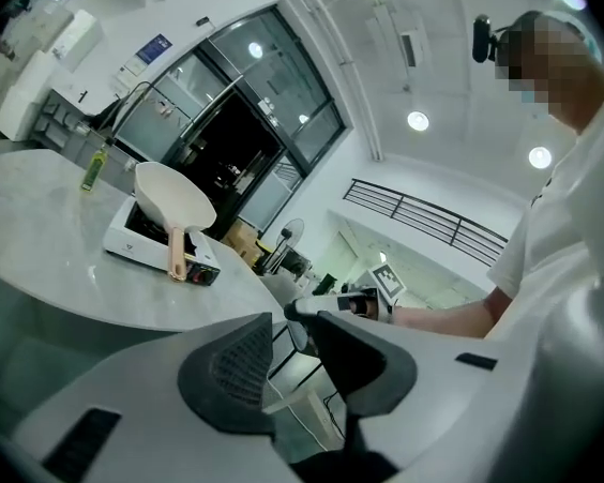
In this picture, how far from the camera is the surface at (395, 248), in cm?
Close to 439.8 cm.
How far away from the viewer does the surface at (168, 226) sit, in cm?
About 40.5 cm from the camera.
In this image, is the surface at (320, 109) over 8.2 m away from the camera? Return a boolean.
False
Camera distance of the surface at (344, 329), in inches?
It's about 3.3 in away.
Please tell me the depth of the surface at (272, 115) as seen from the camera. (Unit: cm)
Close to 317.0 cm.
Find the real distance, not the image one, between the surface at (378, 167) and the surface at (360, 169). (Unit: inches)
I'd say 25.8 in.
